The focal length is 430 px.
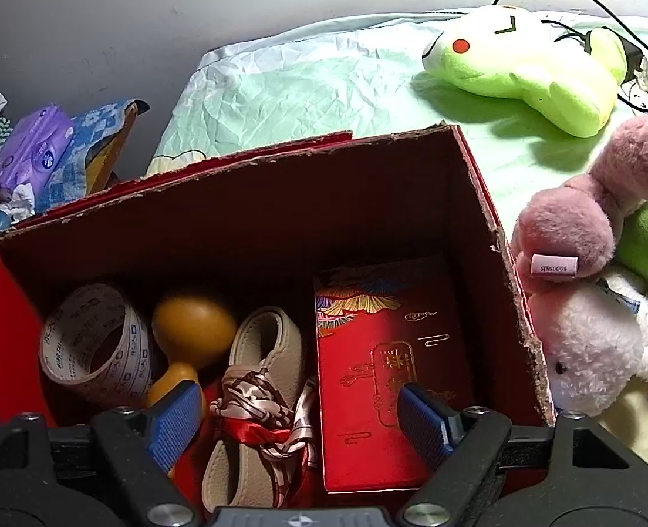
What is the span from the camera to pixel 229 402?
0.234 meters

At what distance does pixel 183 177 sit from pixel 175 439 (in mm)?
156

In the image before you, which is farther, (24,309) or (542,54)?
(542,54)

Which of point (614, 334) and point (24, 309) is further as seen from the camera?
point (24, 309)

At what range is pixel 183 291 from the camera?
0.276 meters

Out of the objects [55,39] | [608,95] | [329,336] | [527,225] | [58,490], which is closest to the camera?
[58,490]

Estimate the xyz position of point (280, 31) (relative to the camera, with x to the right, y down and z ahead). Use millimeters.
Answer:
(-60, -348, 588)

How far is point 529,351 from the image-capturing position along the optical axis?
0.449ft

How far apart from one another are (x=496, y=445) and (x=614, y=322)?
0.161 m

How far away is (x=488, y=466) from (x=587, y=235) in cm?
12.7

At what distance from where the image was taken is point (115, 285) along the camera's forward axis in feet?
0.937

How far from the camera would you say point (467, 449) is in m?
0.080

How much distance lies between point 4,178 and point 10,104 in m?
0.353

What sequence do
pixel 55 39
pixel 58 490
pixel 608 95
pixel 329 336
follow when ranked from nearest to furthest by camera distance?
pixel 58 490 < pixel 329 336 < pixel 608 95 < pixel 55 39

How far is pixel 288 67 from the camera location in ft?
1.678

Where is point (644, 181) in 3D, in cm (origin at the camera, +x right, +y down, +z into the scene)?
(15.5, -4.1, 16.7)

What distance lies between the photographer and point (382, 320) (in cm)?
24.9

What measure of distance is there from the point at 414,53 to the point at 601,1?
13.80 inches

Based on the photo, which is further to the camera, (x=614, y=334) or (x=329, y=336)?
(x=329, y=336)

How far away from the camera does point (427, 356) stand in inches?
9.12

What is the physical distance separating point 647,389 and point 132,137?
0.849 metres

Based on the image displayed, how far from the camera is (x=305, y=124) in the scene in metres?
0.440

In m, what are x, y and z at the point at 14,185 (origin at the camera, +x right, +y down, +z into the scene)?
(-0.408, -0.109, 0.468)
